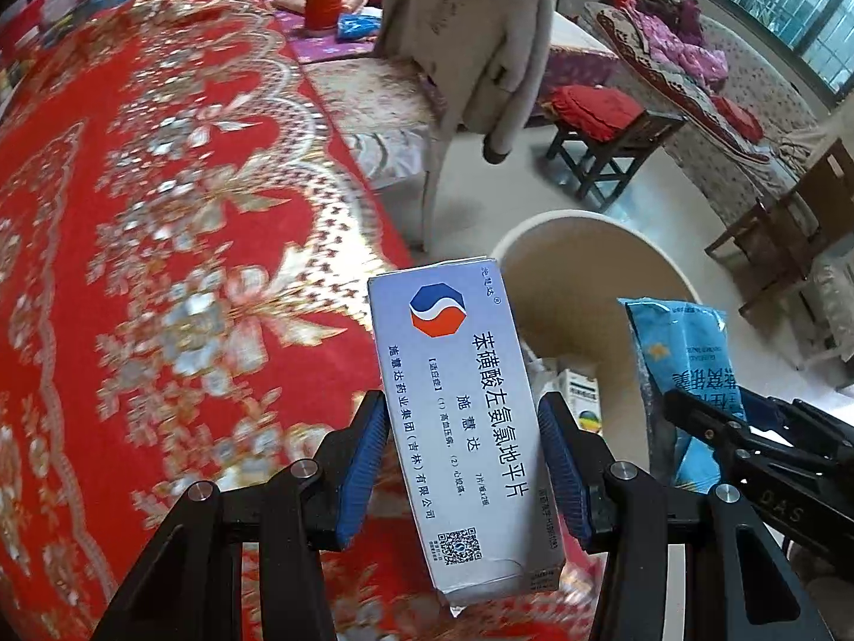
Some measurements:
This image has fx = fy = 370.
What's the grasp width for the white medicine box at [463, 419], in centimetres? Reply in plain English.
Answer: The breadth of the white medicine box at [463, 419] is about 4.5 centimetres.
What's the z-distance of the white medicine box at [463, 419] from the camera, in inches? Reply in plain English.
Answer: From where the picture was taken, the white medicine box at [463, 419] is about 4.3 inches away.
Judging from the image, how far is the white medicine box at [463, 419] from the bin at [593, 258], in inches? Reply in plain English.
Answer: Measured point to point, the white medicine box at [463, 419] and the bin at [593, 258] are 12.8 inches apart.
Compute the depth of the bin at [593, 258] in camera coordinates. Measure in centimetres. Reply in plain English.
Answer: The depth of the bin at [593, 258] is 38.5 centimetres.
